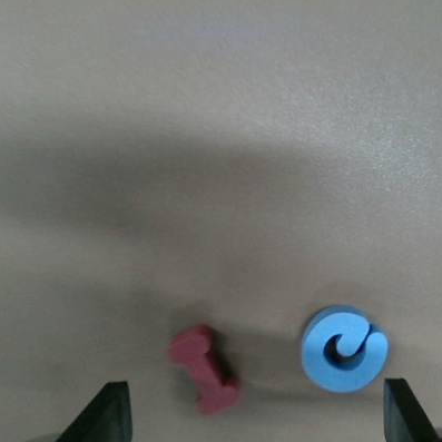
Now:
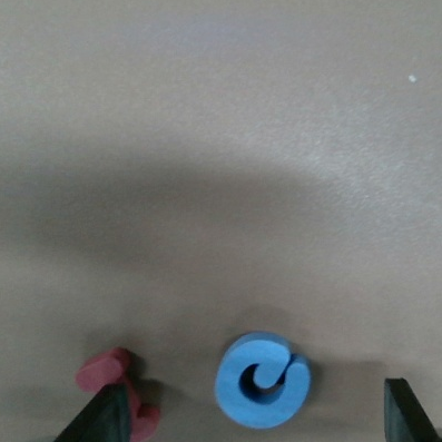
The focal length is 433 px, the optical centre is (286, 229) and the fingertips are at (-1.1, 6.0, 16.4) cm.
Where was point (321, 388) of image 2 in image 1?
[397, 354]
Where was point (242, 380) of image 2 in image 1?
[326, 349]
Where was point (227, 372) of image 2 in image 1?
[312, 343]
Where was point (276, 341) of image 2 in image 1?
[356, 313]
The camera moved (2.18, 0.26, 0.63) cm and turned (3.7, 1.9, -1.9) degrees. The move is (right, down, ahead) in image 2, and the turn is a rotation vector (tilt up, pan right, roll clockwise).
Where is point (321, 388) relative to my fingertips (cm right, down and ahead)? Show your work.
Match in image 1: (397, 354)
Lens distortion: small
With the camera's turn undone = (397, 354) rotated by (-3.7, -1.9, 1.9) degrees = (379, 387)
Shift in x = 379 - 321 = 58 px
Pixels from centre = 379 - 286 = 93 px
Depth = (focal length * move right - pixels from centre * move ahead) / shift = (433 * 2.18 - 93 * 0.63) / 58 = (943.94 - 58.59) / 58 = 885.35 / 58 = 15.3 cm
Right of the camera = (x - centre x) * depth / focal length = (321 - 286) * 15.3 / 433 = 1.2 cm
Down from the camera = (y - centre y) * depth / focal length = (388 - 229) * 15.3 / 433 = 5.6 cm
From the fingertips = (right, down, depth) - fingertips = (1.2, 5.6, 15.3) - (-1.1, 6.0, 16.4) = (2.3, -0.4, -1.1) cm
Would the fingertips close on that exact spot? maybe
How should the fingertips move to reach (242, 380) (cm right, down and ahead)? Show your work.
Match in image 1: (326, 349)
Lens distortion: small
With the camera's turn undone = (326, 349) rotated by (-3.7, -1.9, 1.9) degrees = (308, 380)
Shift in x = 308 - 242 = 66 px
Pixels from centre = 308 - 286 = 22 px
Depth = (focal length * move right - pixels from centre * move ahead) / shift = (433 * 2.18 - 22 * 0.63) / 66 = (943.94 - 13.86) / 66 = 930.08 / 66 = 14.1 cm
Right of the camera = (x - centre x) * depth / focal length = (242 - 286) * 14.1 / 433 = -1.4 cm
Down from the camera = (y - centre y) * depth / focal length = (380 - 229) * 14.1 / 433 = 4.9 cm
From the fingertips = (right, down, depth) - fingertips = (-1.4, 4.9, 14.1) - (-1.1, 6.0, 16.4) = (-0.3, -1.1, -2.3) cm
Would the fingertips close on that exact spot? maybe
